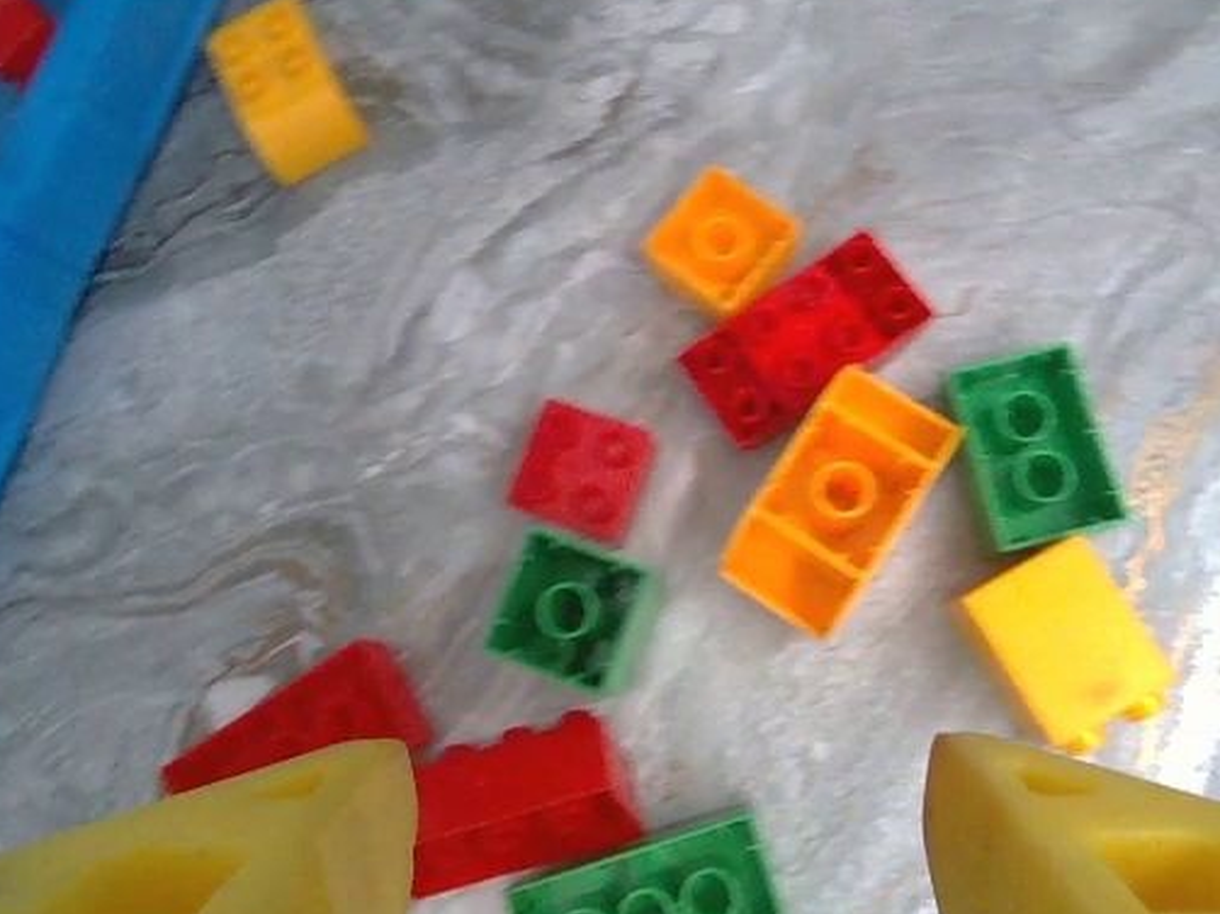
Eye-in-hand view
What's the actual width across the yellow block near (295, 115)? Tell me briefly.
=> Somewhere near 3.3 cm.
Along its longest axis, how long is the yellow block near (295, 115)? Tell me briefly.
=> Best guess, 5.6 cm.
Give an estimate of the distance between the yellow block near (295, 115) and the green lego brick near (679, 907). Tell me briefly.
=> I'd say 25.3 cm.
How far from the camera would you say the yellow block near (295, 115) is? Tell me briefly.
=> It's 29.6 cm away.
